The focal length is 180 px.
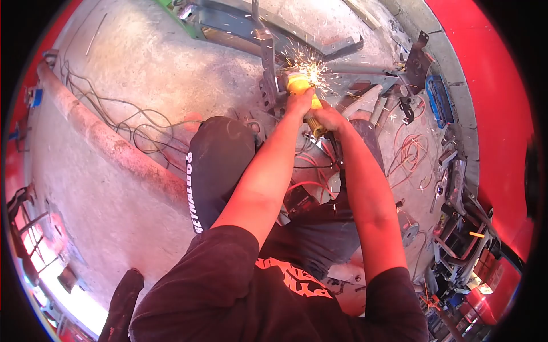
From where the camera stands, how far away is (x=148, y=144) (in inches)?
25.72

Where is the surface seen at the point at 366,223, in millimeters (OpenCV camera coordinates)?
(176, 85, 284)

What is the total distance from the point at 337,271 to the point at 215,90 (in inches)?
40.11

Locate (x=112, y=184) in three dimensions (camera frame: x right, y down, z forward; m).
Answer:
(-0.890, 0.035, 0.669)

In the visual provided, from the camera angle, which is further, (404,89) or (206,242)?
(404,89)

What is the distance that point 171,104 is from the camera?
0.623 m

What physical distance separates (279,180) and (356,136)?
19.7cm

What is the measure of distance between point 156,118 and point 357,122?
0.904 meters

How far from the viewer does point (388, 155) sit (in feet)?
2.871

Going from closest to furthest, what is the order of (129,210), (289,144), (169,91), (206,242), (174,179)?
(206,242)
(289,144)
(174,179)
(169,91)
(129,210)

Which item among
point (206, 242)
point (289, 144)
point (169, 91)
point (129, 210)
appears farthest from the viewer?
point (129, 210)

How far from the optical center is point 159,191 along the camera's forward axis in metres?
0.491

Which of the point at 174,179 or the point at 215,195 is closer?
the point at 215,195

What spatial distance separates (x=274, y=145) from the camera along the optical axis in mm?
336

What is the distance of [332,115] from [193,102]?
568mm

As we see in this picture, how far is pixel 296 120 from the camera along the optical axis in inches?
15.53

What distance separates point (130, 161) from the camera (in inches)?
17.64

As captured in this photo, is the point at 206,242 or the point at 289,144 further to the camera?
the point at 289,144

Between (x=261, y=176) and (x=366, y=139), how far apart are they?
578 millimetres

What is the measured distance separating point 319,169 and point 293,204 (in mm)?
218

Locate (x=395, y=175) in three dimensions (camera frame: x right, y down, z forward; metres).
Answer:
(0.794, -0.021, 0.918)

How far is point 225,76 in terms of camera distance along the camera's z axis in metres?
0.628

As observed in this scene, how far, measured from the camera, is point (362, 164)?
312 millimetres
